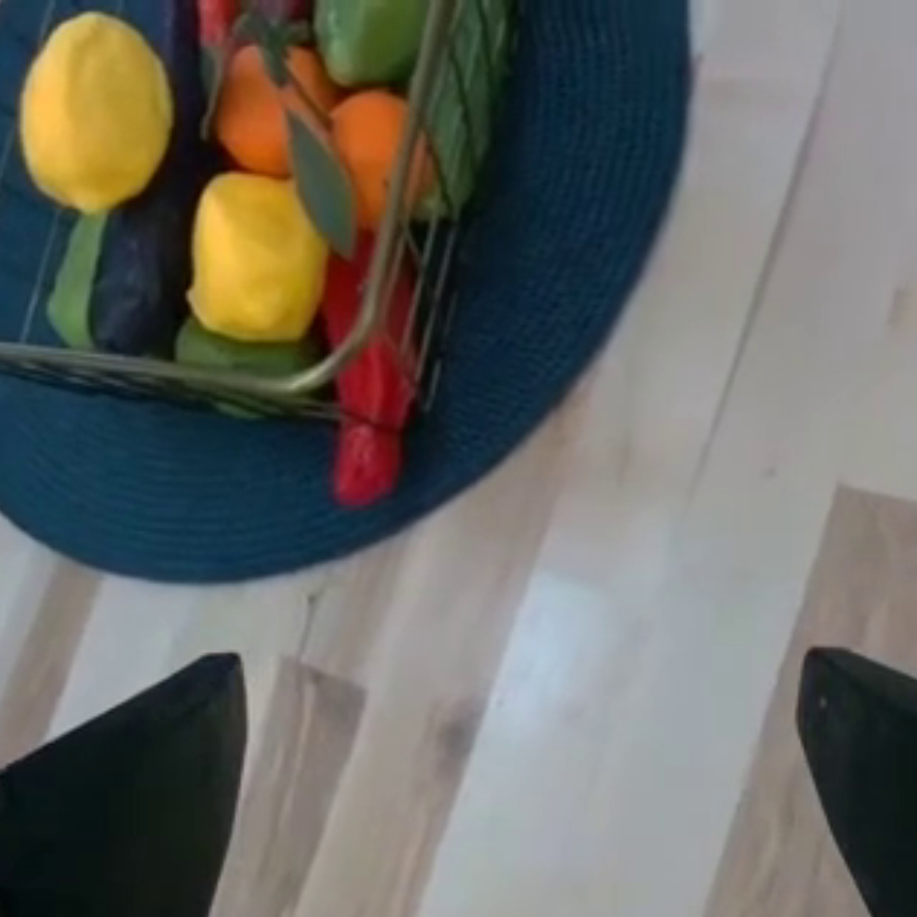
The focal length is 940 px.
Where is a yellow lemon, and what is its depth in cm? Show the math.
Pixel: (94, 97)
Endpoints: (21, 111), (172, 111)
Apparent span = 172 - 21 = 151 px
Real span ≈ 5.1 cm
Depth = focal length * real span / apparent span = 940 * 5.1 / 151 = 31.7 cm
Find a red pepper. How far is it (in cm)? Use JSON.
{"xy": [378, 375], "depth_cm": 32.9}
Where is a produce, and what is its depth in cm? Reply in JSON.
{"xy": [372, 56], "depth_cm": 32.5}
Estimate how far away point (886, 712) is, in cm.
8.8
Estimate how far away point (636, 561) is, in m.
0.32
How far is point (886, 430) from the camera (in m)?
0.30
